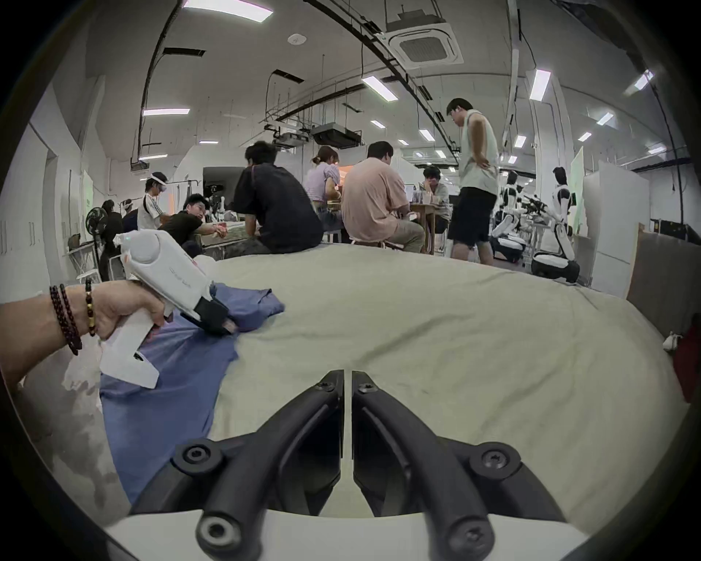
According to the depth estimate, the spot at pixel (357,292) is 20.4 in from the camera.
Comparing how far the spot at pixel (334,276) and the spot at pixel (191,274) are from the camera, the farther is the spot at pixel (334,276).
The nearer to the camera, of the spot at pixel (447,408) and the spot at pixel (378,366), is the spot at pixel (447,408).
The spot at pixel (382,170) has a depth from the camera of 52.9 in.
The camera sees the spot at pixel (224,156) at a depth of 202.5 in.
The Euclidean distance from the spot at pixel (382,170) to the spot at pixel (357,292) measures 46.5 in.
